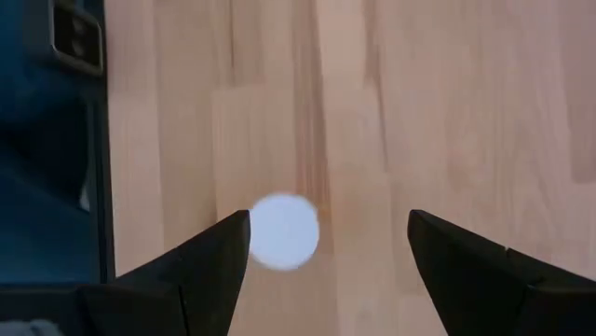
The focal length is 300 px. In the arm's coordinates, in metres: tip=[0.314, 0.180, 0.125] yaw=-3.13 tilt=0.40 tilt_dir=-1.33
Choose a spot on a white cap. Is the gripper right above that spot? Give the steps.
White cap: pixel (283, 231)
Spot straight below the gripper: (328, 198)
Gap right in the image ≈ -0.026 m
Gap up in the image ≈ -0.015 m
Image right, in the arm's axes = (cos(yaw), sin(yaw)) = (cos(-3.13), sin(-3.13)) = (-1.000, -0.012)
Image up, in the arm's axes = (-sin(yaw), cos(yaw)) = (0.012, -1.000)
Move = gap right · image right + gap up · image up = -0.026 · (-1.000, -0.012) + (-0.015) · (0.012, -1.000) = (0.026, 0.015) m
Target = tip + move = (0.314, 0.180) + (0.026, 0.015) = (0.340, 0.195) m
Distance to move = √(0.026² + 0.015²) = 0.030 m
Lined up (within 0.02 m)? 0.030 ≥ 0.02, so no
